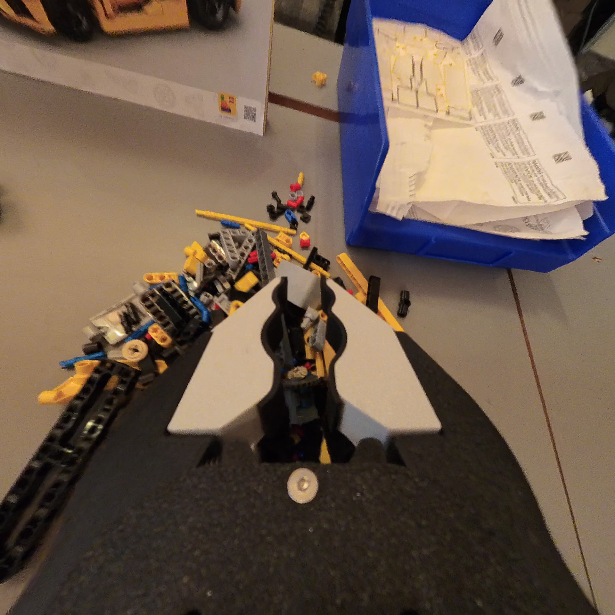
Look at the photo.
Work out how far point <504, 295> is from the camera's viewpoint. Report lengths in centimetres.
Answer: About 26.5 centimetres
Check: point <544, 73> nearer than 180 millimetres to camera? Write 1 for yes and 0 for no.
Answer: 0
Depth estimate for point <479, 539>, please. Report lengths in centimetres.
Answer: About 4.3 centimetres
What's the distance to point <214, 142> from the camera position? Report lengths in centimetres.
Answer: About 25.9 centimetres
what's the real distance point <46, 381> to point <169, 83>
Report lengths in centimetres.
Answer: About 27.0 centimetres
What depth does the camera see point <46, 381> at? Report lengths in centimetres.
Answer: About 15.7 centimetres
